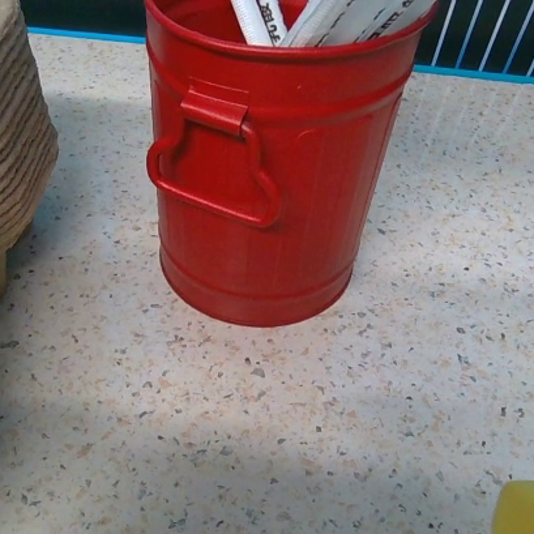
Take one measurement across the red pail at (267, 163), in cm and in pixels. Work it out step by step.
Real span ≈ 8.1 cm
Edges: (146, 163), (381, 163)
Span in pixels = 381 - 146 = 235 px
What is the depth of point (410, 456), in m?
0.182
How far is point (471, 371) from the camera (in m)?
0.206
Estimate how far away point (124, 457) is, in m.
0.178
